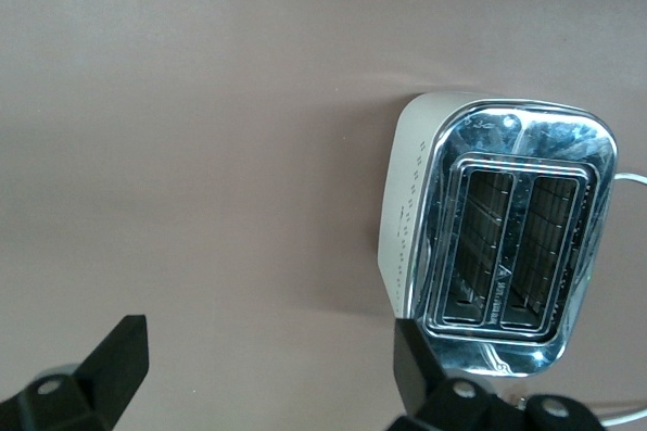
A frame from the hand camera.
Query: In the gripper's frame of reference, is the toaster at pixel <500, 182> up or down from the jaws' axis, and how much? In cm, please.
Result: Move the gripper 3.0cm up.
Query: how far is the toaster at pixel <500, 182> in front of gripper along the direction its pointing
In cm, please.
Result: Around 19.4cm to go.
